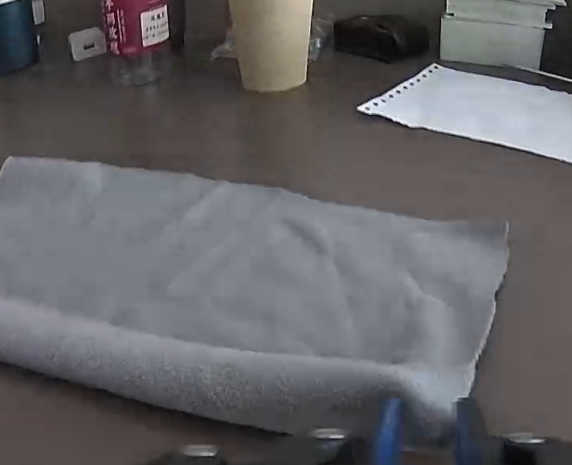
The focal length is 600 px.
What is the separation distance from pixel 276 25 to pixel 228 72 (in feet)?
0.32

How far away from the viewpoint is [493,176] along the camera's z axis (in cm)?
32.9

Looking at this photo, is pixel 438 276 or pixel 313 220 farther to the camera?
pixel 313 220

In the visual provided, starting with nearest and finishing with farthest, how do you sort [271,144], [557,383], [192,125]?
[557,383] → [271,144] → [192,125]

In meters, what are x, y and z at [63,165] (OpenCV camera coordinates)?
(-0.144, -0.043, 0.361)

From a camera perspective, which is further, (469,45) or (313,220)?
(469,45)

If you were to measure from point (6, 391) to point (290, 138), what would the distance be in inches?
9.61

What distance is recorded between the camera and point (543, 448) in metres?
0.09

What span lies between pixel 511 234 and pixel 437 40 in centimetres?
34.6

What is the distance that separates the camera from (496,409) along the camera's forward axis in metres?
0.19

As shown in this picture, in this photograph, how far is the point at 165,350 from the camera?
205 millimetres

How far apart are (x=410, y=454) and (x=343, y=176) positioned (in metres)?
0.20

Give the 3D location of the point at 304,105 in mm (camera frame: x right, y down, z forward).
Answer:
(12, -95, 443)

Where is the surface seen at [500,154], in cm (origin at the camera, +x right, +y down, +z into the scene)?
(13.2, -5.0, 35.4)

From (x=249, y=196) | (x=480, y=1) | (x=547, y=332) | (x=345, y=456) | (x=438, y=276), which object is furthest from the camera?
(x=480, y=1)

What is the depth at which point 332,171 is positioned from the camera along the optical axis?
0.35 metres

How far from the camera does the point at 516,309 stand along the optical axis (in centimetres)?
23.1

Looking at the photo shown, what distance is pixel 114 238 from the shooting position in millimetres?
305

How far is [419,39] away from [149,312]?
15.66 inches

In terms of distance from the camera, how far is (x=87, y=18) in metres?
0.69

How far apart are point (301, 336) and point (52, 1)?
0.66 metres

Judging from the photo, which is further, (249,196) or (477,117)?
(477,117)

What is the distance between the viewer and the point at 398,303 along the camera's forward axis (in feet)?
0.79
